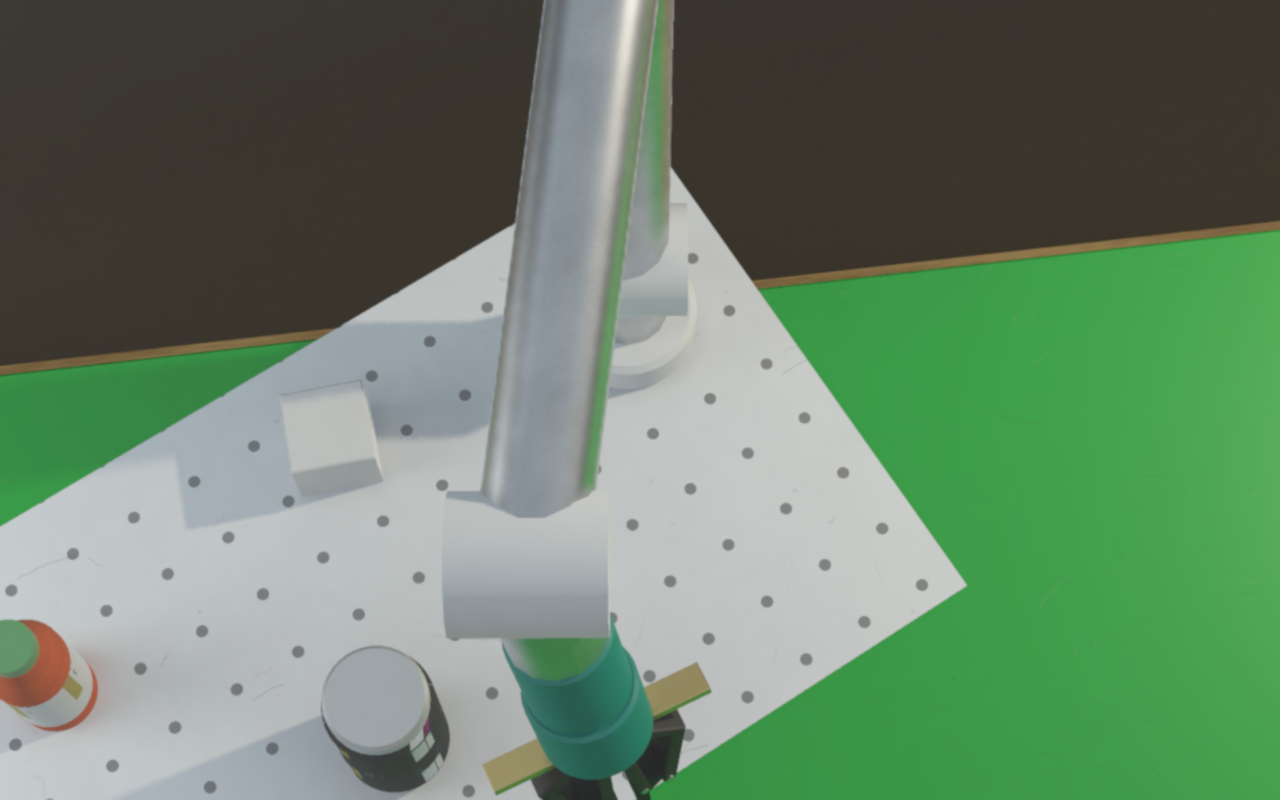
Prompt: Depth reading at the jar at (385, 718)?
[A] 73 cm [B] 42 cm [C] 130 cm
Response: C

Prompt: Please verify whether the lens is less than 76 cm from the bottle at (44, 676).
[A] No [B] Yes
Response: A

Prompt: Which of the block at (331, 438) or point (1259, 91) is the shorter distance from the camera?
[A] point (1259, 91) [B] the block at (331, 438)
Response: B

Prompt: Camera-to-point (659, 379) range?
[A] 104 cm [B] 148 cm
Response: B

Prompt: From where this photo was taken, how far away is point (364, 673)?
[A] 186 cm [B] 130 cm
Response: B

